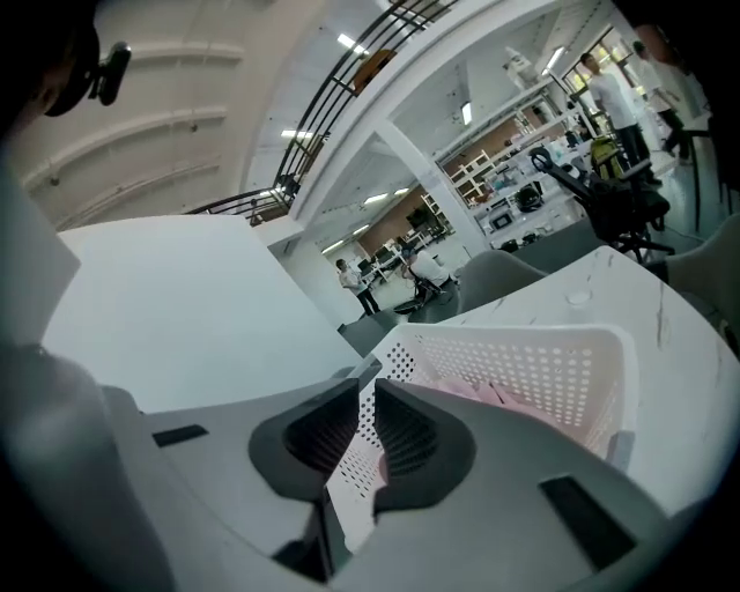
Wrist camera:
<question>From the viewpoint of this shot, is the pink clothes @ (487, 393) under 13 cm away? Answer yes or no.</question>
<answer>No</answer>
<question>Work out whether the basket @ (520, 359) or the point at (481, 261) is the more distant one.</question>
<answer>The point at (481, 261)</answer>
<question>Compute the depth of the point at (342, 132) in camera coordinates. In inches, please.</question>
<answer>Approx. 75.1 in</answer>
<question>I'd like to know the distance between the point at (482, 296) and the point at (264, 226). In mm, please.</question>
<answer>Approx. 3622 mm</answer>
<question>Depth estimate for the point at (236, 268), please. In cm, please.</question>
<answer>Approx. 100.3 cm</answer>
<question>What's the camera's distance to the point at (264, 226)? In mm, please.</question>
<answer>Approx. 2949 mm</answer>
